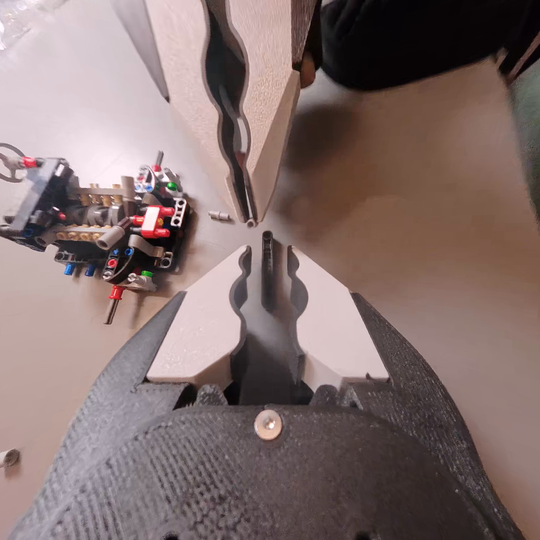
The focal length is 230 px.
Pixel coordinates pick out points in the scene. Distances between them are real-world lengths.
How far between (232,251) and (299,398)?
0.343ft

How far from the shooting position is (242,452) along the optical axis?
46 mm

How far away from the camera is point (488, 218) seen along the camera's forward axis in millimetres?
166

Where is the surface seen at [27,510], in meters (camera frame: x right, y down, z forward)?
(-0.127, 0.126, 0.119)

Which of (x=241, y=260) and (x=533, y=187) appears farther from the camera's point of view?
(x=533, y=187)

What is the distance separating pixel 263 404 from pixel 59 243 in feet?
0.553

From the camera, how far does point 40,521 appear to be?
0.133ft

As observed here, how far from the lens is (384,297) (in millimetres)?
150

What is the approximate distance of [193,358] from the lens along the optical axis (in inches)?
2.69

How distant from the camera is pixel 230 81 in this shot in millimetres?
128

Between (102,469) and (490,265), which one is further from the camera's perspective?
(490,265)

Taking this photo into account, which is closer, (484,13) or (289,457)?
(289,457)

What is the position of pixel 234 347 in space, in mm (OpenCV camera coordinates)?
(-11, 24, 72)

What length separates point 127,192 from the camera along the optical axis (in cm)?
14.5

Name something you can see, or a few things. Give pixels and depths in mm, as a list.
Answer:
- smooth beige table (409, 233): 165 mm
- slim black toothed lego beam (268, 269): 154 mm
- partly built lego model (96, 227): 138 mm

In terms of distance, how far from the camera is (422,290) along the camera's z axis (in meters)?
0.151

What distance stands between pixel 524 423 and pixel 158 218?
24.3cm

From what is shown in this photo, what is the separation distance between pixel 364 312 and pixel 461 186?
166 mm
